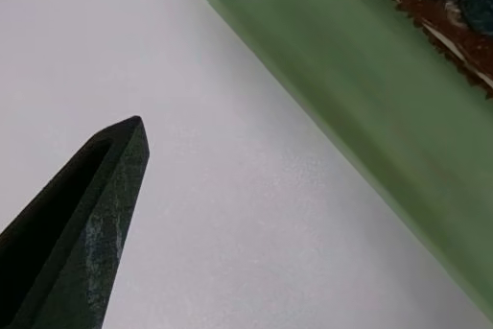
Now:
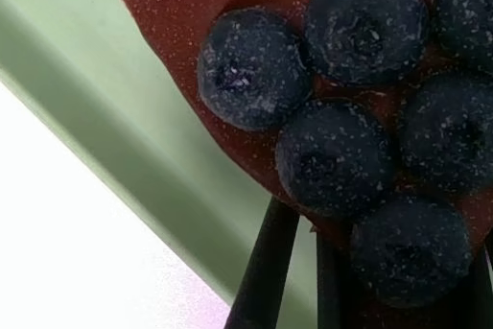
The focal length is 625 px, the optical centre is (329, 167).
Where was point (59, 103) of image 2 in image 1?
out of view
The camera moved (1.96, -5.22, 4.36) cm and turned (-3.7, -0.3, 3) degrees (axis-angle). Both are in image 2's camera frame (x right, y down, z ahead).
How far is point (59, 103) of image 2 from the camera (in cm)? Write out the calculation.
Match in image 1: out of view, so can't triangulate
Depth ≈ 14.4 cm
